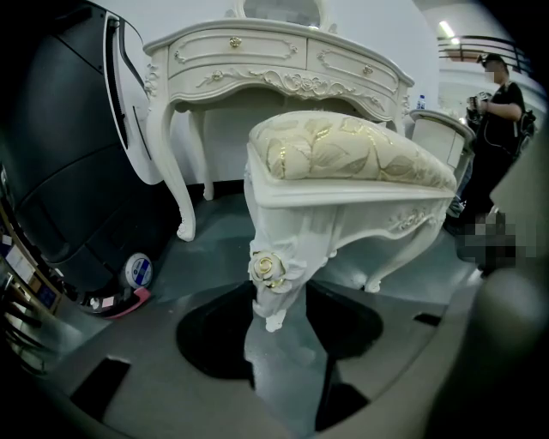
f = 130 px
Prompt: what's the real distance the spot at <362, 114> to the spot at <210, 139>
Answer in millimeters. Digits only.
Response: 764

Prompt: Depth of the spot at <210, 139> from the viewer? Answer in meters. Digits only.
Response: 0.637

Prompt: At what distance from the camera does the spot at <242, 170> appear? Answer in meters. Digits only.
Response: 0.796

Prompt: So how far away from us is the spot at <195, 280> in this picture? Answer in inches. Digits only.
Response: 15.3

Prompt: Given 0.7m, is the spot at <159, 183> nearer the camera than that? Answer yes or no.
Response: yes

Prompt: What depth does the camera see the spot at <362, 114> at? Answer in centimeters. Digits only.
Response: 35.5

